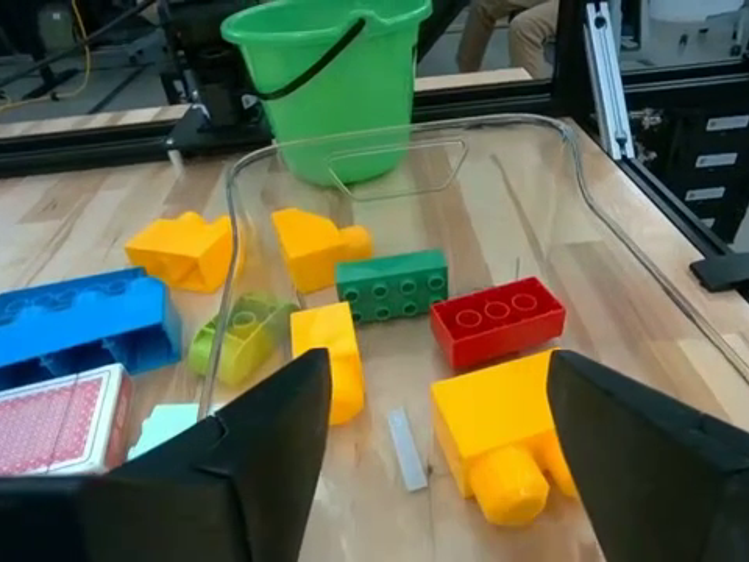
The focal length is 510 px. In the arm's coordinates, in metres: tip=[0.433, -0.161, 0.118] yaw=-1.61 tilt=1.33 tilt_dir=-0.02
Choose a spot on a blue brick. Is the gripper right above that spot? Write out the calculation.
Blue brick: pixel (61, 328)
Where the gripper would land: below the image
Offset right in the image ≈ -0.208 m
Offset up in the image ≈ 0.138 m
Image right, in the arm's axes = (cos(yaw), sin(yaw)) = (cos(-1.61), sin(-1.61)) = (-0.039, -0.999)
Image up, in the arm's axes = (-sin(yaw), cos(yaw)) = (0.999, -0.039)
Move = offset right · image right + offset up · image up = -0.208 · (-0.039, -0.999) + 0.138 · (0.999, -0.039) = (0.146, 0.202) m
Goal = tip + move = (0.433, -0.161) + (0.146, 0.202) = (0.579, 0.041) m
Length of the move = √(0.146² + 0.202²) = 0.249 m
Lined up (within 0.02 m)? 0.249 ≥ 0.02, so no
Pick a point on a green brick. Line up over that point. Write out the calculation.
Green brick: pixel (390, 286)
Where the gripper would land: below the image
Offset right in the image ≈ -0.023 m
Offset up in the image ≈ 0.156 m
Image right, in the arm's axes = (cos(yaw), sin(yaw)) = (cos(-1.61), sin(-1.61)) = (-0.039, -0.999)
Image up, in the arm's axes = (-sin(yaw), cos(yaw)) = (0.999, -0.039)
Move = offset right · image right + offset up · image up = -0.023 · (-0.039, -0.999) + 0.156 · (0.999, -0.039) = (0.157, 0.017) m
Goal = tip + move = (0.433, -0.161) + (0.157, 0.017) = (0.590, -0.144) m
Length of the move = √(0.157² + 0.017²) = 0.158 m
Already lined up (within 0.02 m)? 0.158 ≥ 0.02, so no
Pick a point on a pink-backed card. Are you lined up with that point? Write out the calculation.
Pink-backed card: pixel (44, 428)
Where the gripper would land: below the image
Offset right in the image ≈ -0.189 m
Offset up in the image ≈ 0.080 m
Image right, in the arm's axes = (cos(yaw), sin(yaw)) = (cos(-1.61), sin(-1.61)) = (-0.039, -0.999)
Image up, in the arm's axes = (-sin(yaw), cos(yaw)) = (0.999, -0.039)
Move = offset right · image right + offset up · image up = -0.189 · (-0.039, -0.999) + 0.080 · (0.999, -0.039) = (0.087, 0.186) m
Goal = tip + move = (0.433, -0.161) + (0.087, 0.186) = (0.520, 0.025) m
Length of the move = √(0.087² + 0.186²) = 0.205 m
Lined up (within 0.02 m)? 0.205 ≥ 0.02, so no
